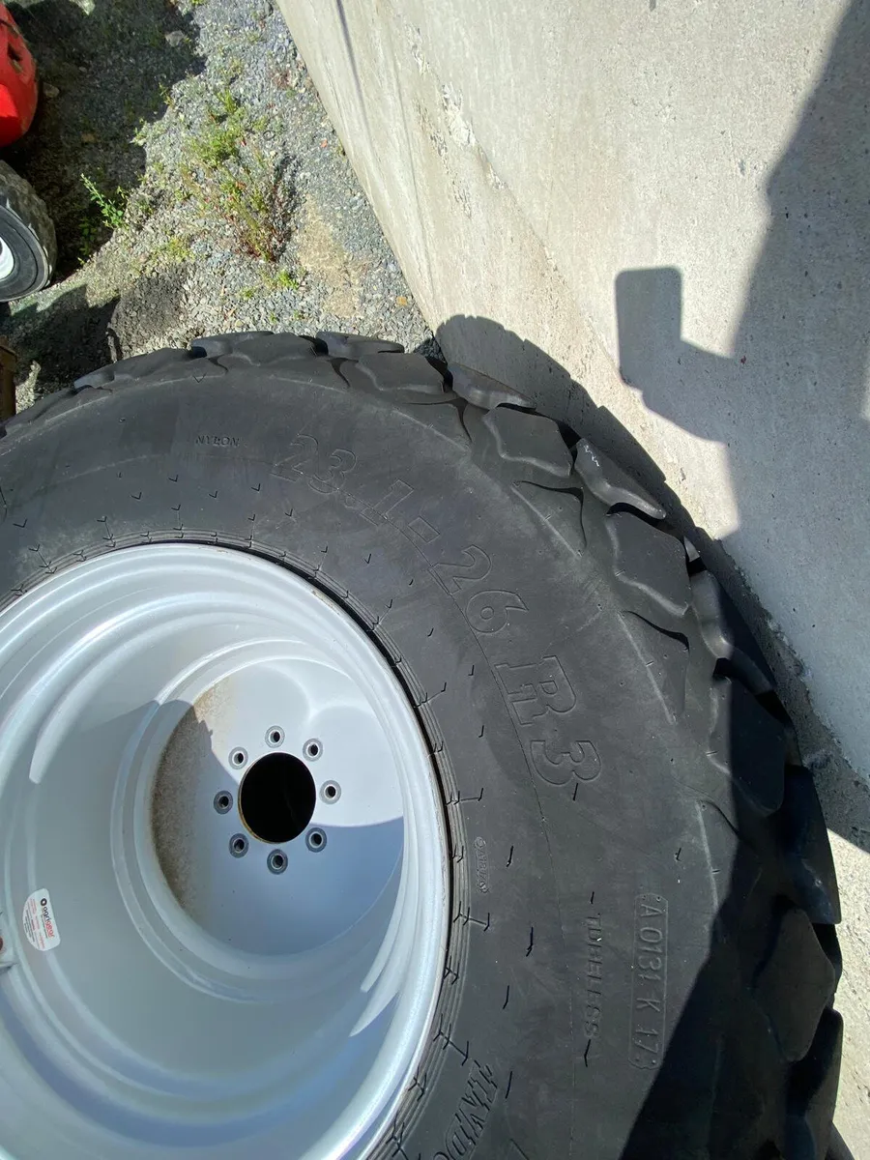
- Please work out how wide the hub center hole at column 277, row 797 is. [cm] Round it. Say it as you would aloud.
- sixteen centimetres
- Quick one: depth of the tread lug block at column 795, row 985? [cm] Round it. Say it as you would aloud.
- one hundred ten centimetres
